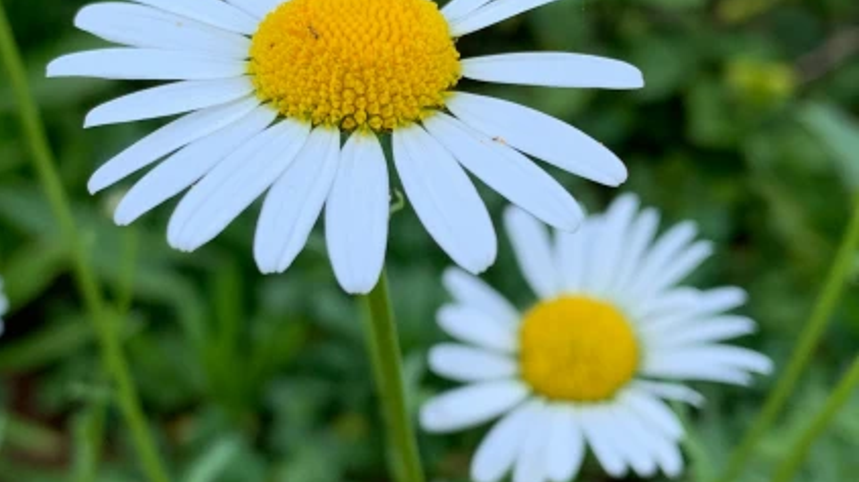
<question>Check the length of the white petal at (x=143, y=66). In centimeters, please. Reply in plain English.</question>
<answer>I'd say 1.7 cm.</answer>
<question>What is the length of the daisy petal at (x=552, y=70) at its widest or tallest, whichever is longer? In centimeters, please. Reply in plain English.</question>
<answer>Probably 1.6 cm.</answer>
<question>What's the as-the-crow-flies distance from the white petal at (x=143, y=66) to the daisy petal at (x=552, y=70)? In centimeters, please. Reply in plain English.</question>
<answer>About 3.6 cm.</answer>
